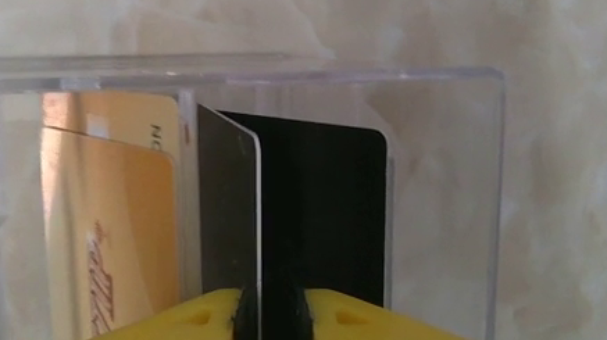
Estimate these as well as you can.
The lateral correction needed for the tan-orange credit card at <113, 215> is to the left.
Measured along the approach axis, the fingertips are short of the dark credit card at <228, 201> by 1.2 cm.
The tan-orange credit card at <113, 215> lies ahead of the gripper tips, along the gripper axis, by 2.5 cm.
